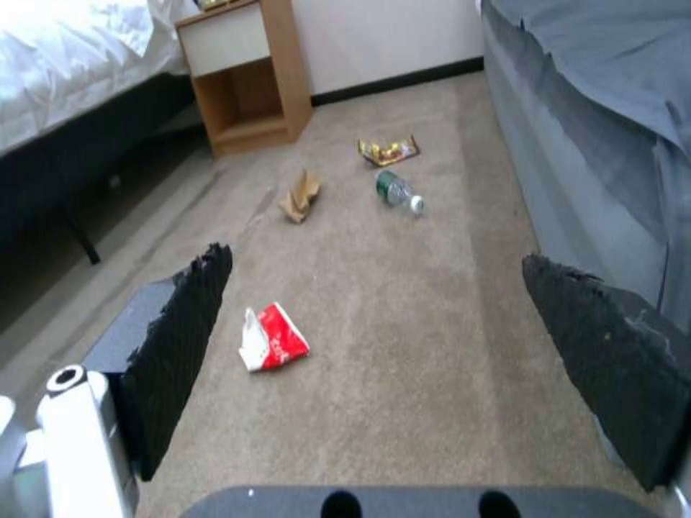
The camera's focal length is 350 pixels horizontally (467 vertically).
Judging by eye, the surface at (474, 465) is 45 centimetres from the camera.
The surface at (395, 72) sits 168 centimetres from the camera.
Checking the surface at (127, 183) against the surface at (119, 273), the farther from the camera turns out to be the surface at (127, 183).
